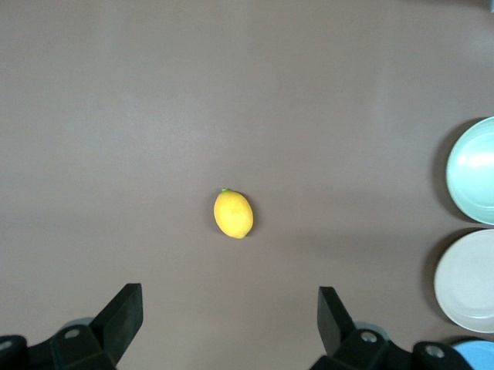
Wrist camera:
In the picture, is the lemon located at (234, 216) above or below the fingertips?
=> above
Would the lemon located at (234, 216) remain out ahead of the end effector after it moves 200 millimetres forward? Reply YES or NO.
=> YES
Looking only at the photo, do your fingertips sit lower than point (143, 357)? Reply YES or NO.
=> NO
